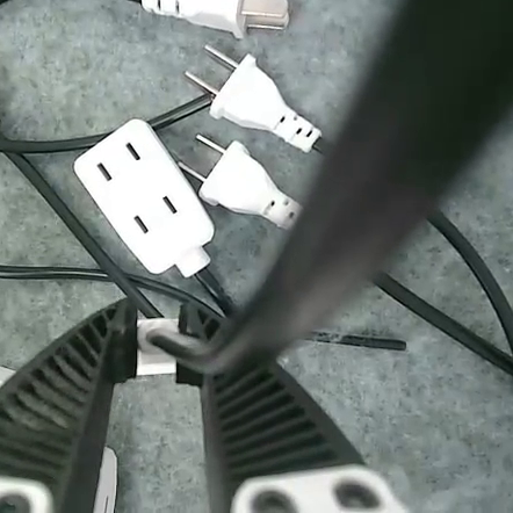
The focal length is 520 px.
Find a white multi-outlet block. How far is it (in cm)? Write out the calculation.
Location: (130, 175)
Opposite edges: (104, 138), (197, 270)
Size in the image = √((197 − 104)² + (270 − 138)²) = 161 px
Actual size ≈ 5.7 cm
Depth = focal length × actual size ÷ size in the image = 520 × 5.7 ÷ 161 = 18.4 cm
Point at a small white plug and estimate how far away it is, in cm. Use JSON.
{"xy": [221, 7], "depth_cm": 18.0}
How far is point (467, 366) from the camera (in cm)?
18.4
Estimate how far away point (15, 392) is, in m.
0.09
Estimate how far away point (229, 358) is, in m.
0.11
